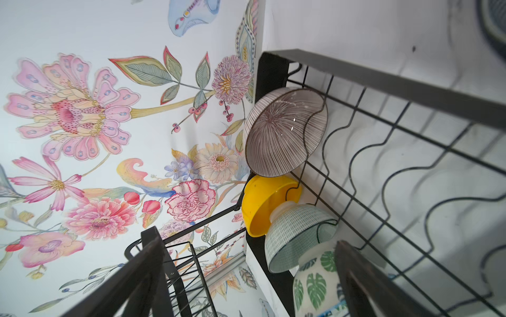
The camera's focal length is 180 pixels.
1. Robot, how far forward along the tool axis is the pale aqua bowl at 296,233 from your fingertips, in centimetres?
8.3 centimetres
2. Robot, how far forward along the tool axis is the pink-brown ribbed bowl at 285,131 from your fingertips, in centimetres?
17.4 centimetres
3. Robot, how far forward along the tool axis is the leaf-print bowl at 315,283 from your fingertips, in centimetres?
4.5 centimetres
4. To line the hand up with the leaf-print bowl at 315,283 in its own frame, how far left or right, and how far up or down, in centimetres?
7.4 centimetres to the right, 11.1 centimetres down
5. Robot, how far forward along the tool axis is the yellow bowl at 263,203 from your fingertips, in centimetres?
12.9 centimetres
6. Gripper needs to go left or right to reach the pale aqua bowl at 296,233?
right
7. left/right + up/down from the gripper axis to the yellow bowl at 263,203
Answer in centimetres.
2.6 centimetres to the right, 8.5 centimetres down
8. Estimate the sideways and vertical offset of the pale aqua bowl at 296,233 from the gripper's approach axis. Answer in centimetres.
6.1 centimetres to the right, 8.7 centimetres down
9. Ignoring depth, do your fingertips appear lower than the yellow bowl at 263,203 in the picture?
yes
